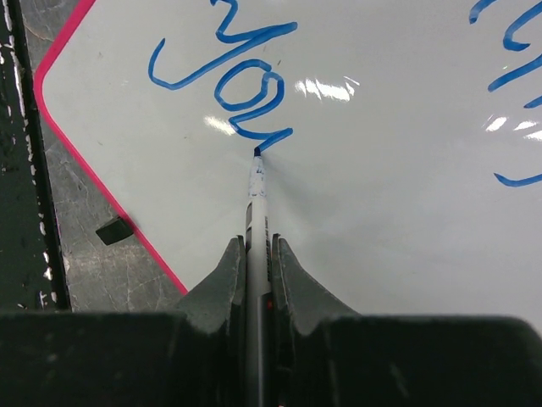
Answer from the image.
Which sits in front relative to the camera, the point at 438,97 or the point at 73,382?
The point at 73,382.

Is the point at 280,31 set back farther from the camera than the point at 500,23?
Yes.

Please determine how far apart the point at 500,23 and the point at 533,237 are.
8.7 cm.

What is the depth value of the point at 196,37?
16.7 cm.

please estimate depth for the point at 374,137
15.9 cm.

How far is the point at 533,237 from me, looking through this camera?
15.4 cm.

